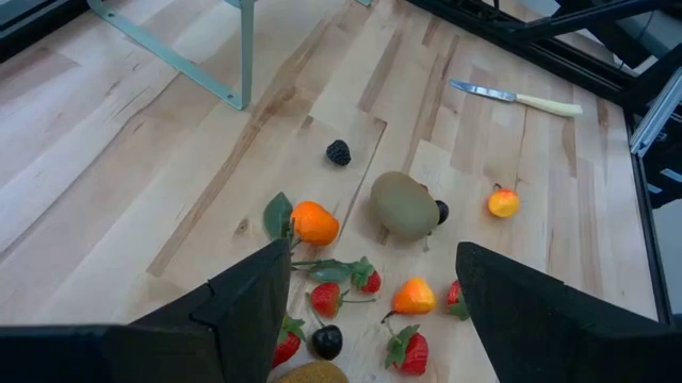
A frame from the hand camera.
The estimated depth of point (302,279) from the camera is 29.7cm.
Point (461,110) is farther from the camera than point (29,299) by 22.5cm.
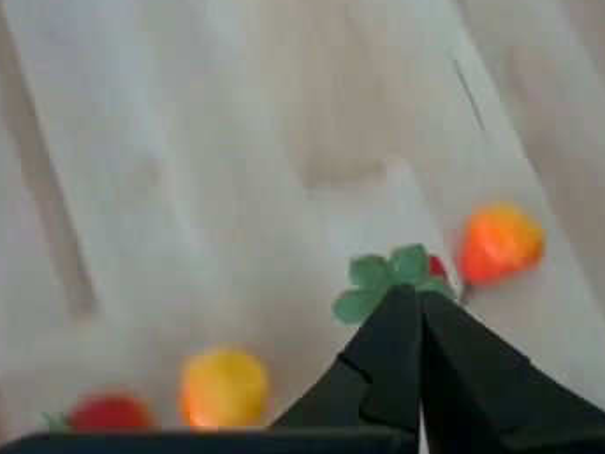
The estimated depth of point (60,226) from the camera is 22.9cm.
